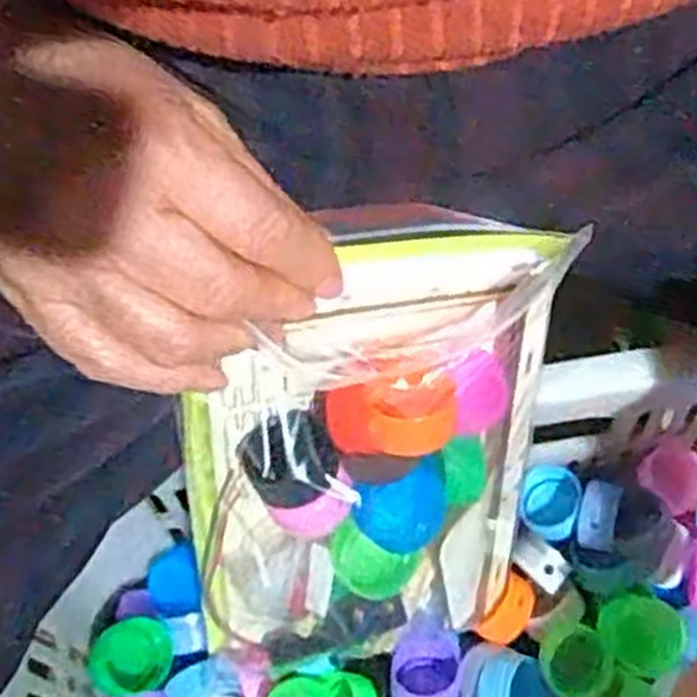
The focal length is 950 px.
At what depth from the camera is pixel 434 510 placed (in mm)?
366

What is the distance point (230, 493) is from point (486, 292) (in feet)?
0.409

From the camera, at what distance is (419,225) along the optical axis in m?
0.323

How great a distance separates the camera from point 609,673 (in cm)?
43.9

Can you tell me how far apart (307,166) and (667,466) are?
0.834 ft

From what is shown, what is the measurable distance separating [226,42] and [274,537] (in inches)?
7.98

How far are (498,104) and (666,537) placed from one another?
241mm

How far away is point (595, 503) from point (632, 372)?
0.260ft

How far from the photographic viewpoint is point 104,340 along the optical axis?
0.291m

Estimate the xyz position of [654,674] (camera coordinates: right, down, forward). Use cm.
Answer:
(13.9, 14.7, 43.2)

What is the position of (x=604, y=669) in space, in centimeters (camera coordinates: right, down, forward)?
(11.8, 14.6, 44.0)

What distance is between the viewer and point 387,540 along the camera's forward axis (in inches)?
14.27

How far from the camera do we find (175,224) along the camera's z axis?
276 millimetres

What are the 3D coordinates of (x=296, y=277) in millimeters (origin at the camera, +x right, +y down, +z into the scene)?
(-16, -23, 309)

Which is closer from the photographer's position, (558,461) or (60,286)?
(60,286)

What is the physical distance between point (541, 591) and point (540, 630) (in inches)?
0.69

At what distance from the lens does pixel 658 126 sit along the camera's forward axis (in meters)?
0.327

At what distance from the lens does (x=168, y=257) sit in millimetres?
278

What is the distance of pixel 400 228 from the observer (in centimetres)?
32.2
